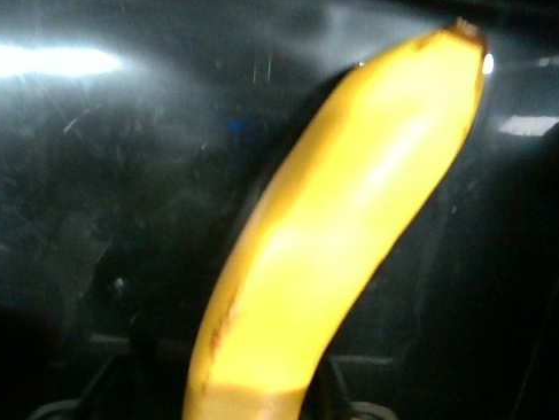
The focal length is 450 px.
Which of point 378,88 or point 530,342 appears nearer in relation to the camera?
point 378,88

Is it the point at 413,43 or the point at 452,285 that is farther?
the point at 452,285

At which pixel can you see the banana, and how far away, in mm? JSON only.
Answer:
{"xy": [319, 277], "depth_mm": 111}

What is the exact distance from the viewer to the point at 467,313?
0.525 feet

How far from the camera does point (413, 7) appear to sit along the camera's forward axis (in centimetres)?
13.7

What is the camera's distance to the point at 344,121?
0.11 meters

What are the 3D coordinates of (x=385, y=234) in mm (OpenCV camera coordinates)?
(27, 6, 115)

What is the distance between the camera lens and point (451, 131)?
0.11 meters

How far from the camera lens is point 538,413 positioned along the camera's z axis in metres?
0.16

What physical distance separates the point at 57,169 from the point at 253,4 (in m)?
0.08

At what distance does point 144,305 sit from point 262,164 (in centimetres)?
6.5

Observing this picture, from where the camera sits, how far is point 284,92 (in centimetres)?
14.0

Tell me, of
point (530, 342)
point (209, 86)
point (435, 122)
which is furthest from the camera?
point (530, 342)

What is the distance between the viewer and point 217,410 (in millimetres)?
118

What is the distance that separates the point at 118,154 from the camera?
0.462ft

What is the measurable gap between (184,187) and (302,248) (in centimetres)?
5.3

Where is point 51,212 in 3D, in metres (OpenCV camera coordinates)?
(-0.076, 0.001, 0.144)

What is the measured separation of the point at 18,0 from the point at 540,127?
0.17 metres
